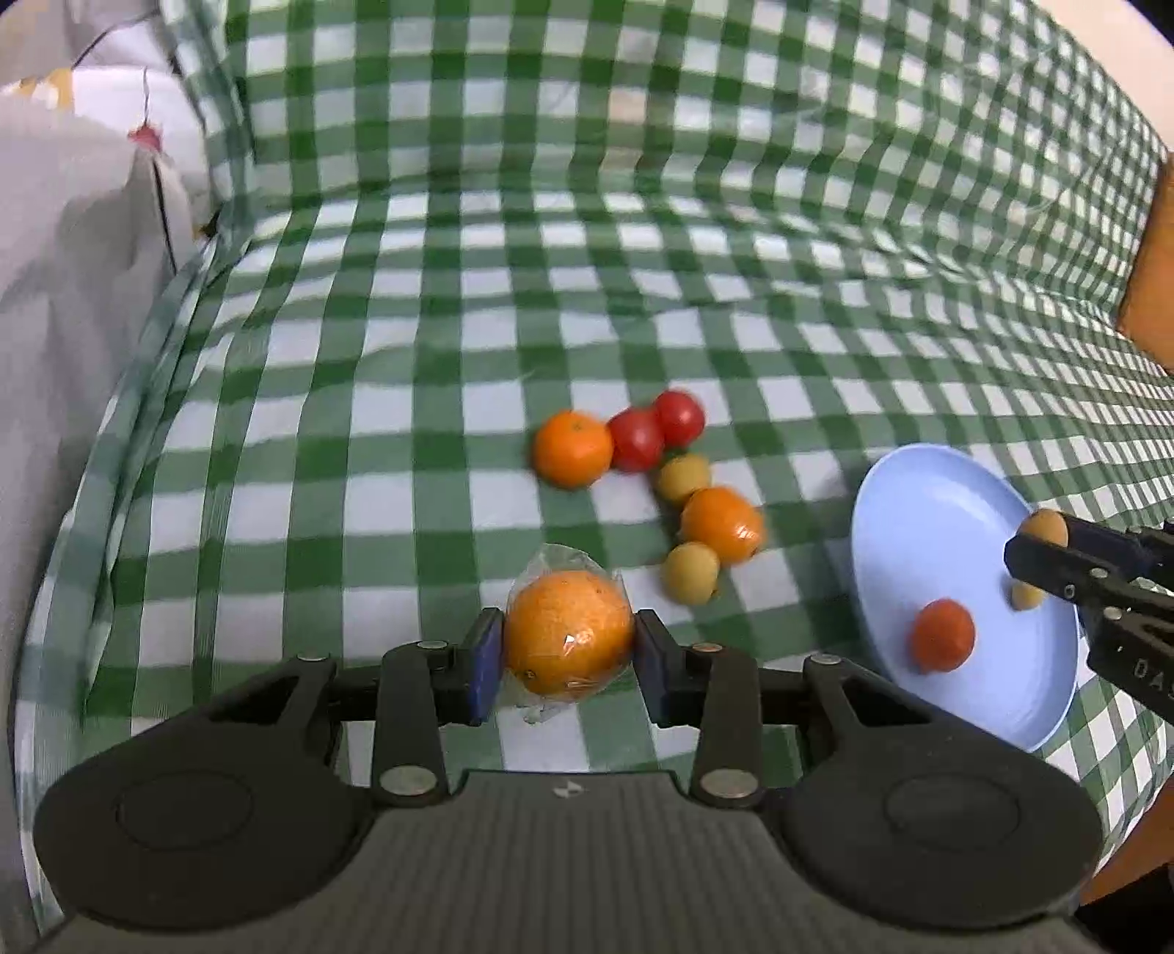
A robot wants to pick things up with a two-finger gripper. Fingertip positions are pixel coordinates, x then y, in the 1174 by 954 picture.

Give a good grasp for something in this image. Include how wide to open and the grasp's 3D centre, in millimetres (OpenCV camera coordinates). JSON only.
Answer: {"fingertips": [[909, 594], [951, 691]], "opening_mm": 60, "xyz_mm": [191, 82, 237]}

